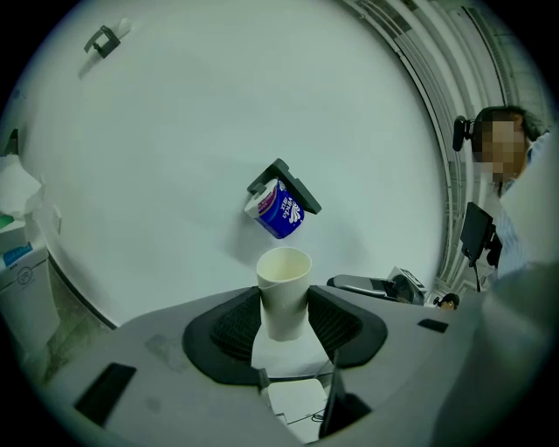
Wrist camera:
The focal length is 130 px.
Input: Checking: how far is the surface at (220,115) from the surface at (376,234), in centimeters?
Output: 76.7
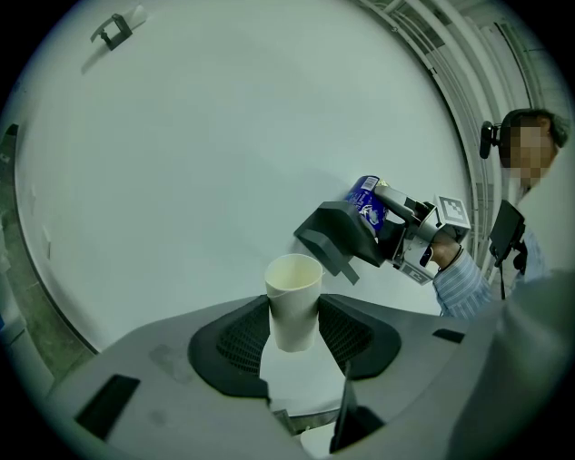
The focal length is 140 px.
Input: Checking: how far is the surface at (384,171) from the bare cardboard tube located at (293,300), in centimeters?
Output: 43.0
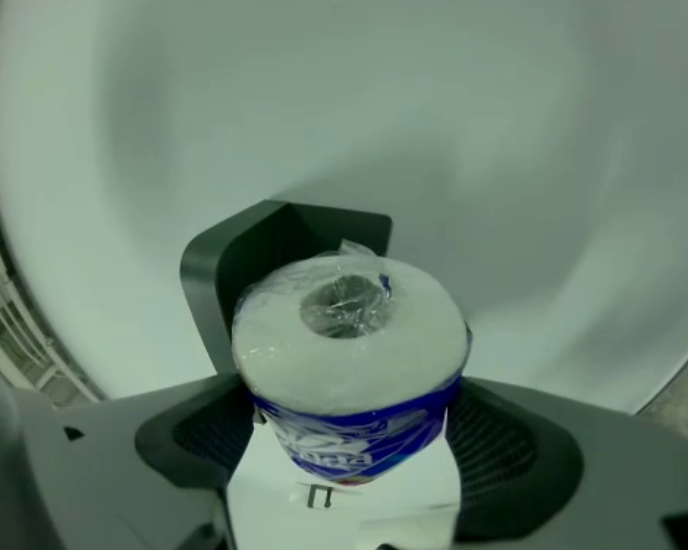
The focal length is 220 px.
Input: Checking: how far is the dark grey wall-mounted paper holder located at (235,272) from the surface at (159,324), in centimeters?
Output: 29.5
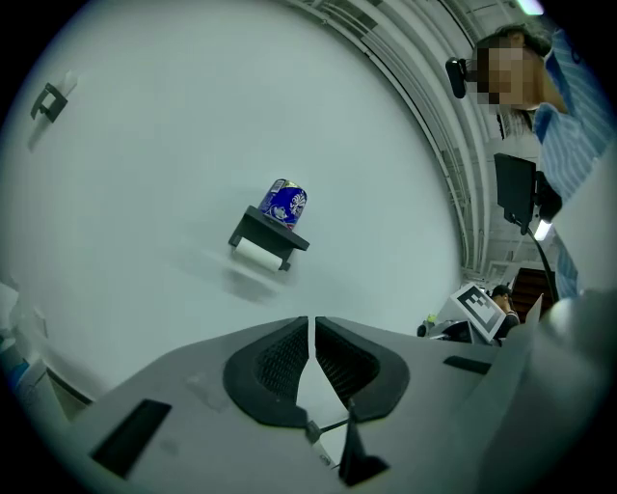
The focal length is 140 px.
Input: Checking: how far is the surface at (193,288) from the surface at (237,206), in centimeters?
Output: 24.2
